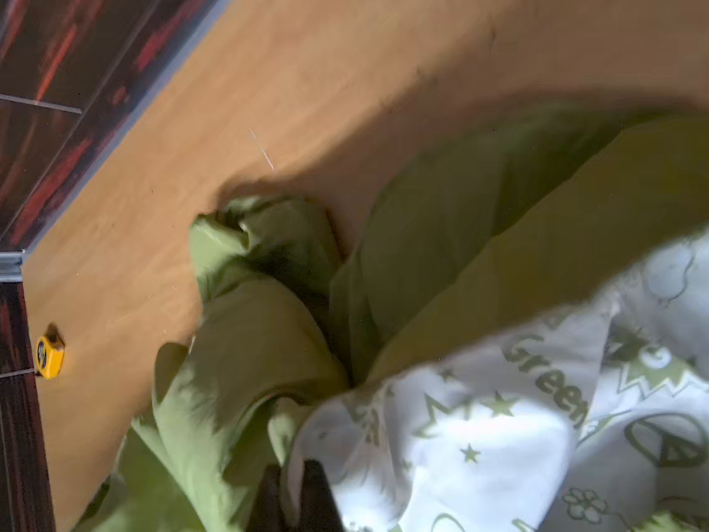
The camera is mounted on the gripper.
1. Depth comparison between the spot at pixel [103, 401] and the spot at pixel [110, 29]: which is farther?
The spot at pixel [103, 401]
2. Report the depth value at the spot at pixel [330, 83]. (in cm) No need to be exact.
Approximately 33 centimetres
3. I'd like the distance from the camera to the spot at pixel [108, 145]. (in cm) No need to be exact.
Approximately 55 centimetres
4. Nearer to camera: the spot at pixel [634, 106], or the spot at pixel [197, 64]?
The spot at pixel [634, 106]
5. From this vantage point, how far off is the spot at pixel [126, 19] in cm? No need to be exact.
Approximately 39 centimetres
6. Taking depth into account, what's the distance between the spot at pixel [126, 19] and the spot at pixel [110, 29] in cm? No need to be exact.
Approximately 2 centimetres
